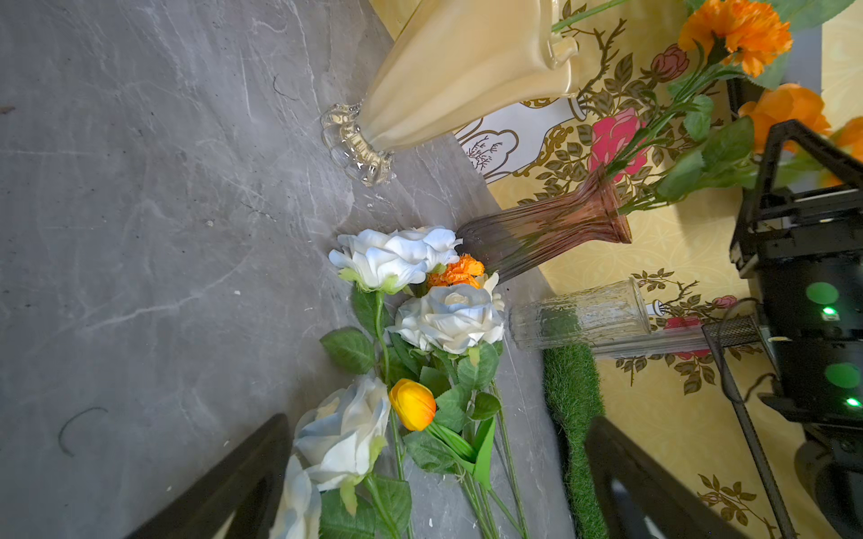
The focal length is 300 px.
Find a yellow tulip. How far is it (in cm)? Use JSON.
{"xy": [411, 399], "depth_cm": 25.6}
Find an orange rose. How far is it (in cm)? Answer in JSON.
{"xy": [789, 103], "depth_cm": 29.5}
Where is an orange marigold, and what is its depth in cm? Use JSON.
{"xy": [744, 21], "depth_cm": 22.9}
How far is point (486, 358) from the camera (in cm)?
27.0
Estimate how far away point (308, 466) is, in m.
0.198
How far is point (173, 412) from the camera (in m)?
0.175
